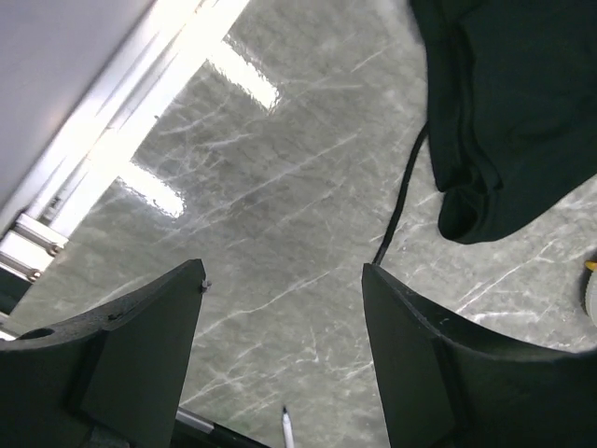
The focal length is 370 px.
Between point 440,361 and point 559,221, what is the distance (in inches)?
16.79

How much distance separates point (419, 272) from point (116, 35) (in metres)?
0.34

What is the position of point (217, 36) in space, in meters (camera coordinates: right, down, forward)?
(-0.059, -0.141, 0.270)

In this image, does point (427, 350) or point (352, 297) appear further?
point (352, 297)

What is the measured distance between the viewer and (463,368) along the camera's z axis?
60mm

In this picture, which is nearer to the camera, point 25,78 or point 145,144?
point 25,78

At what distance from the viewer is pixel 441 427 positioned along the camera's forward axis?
71 millimetres

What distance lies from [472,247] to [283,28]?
28.4 centimetres

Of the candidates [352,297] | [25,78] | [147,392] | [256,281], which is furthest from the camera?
[352,297]

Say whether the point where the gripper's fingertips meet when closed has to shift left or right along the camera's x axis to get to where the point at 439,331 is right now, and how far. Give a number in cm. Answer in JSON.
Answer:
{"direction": "right", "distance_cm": 3.7}

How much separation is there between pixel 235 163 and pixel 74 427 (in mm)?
250

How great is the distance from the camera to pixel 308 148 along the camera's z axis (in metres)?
0.31

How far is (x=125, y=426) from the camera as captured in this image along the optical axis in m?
0.08

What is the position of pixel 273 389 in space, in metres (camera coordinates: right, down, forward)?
(-0.025, 0.173, 0.385)

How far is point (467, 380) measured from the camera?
0.190 feet

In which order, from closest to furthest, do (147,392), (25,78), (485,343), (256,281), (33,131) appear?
1. (485,343)
2. (147,392)
3. (25,78)
4. (33,131)
5. (256,281)

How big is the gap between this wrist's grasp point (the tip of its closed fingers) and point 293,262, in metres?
0.19

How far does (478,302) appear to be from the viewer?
1.353 feet

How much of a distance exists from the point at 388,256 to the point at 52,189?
0.990 ft

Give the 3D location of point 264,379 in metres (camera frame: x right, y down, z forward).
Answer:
(-0.034, 0.159, 0.378)

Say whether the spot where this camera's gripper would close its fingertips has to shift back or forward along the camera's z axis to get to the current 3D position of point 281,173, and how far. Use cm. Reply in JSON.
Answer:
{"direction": "forward", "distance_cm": 16.4}

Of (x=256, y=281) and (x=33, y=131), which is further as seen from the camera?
(x=256, y=281)

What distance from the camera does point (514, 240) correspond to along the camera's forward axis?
0.40m

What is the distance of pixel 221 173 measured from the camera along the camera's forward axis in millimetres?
301

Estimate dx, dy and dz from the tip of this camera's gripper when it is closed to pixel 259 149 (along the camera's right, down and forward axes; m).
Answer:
(-0.025, -0.081, 0.153)

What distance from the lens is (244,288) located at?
1.115 ft

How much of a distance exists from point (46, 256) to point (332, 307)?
260mm
